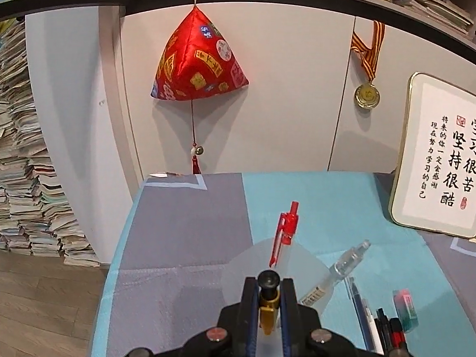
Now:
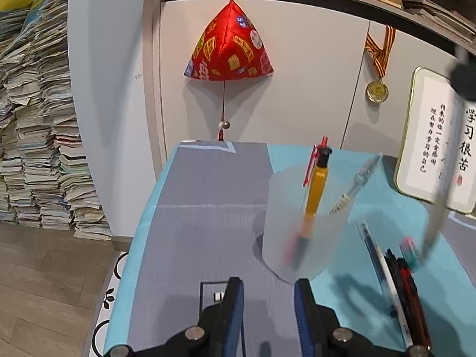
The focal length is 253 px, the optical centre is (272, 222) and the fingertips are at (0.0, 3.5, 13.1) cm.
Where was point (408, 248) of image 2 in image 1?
[403, 306]
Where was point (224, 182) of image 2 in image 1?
[192, 232]
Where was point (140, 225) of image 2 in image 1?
[105, 293]
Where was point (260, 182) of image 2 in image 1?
[233, 227]
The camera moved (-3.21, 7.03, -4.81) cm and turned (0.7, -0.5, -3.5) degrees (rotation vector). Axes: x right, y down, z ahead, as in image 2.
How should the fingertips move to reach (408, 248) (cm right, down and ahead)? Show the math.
Same point in image 1: (403, 306)
Lens distortion: too large to triangulate
Estimated depth ≈ 29.0 cm
Right of the camera ≈ 17.5 cm
Down from the camera ≈ 3.4 cm
Offset = (right, down, depth) - fingertips = (17.5, 3.4, 29.0) - (0.0, 3.5, 13.1) = (17.5, -0.1, 15.9) cm
Would the fingertips close on that exact spot? no
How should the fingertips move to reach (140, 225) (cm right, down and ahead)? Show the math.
Same point in image 1: (105, 293)
Lens distortion: too large to triangulate
Estimated depth ≈ 28.3 cm
Right of the camera ≈ -16.4 cm
Down from the camera ≈ 0.3 cm
Offset = (right, down, depth) - fingertips = (-16.4, 0.3, 28.3) - (0.0, 3.5, 13.1) = (-16.4, -3.2, 15.2) cm
Would the fingertips close on that exact spot? no
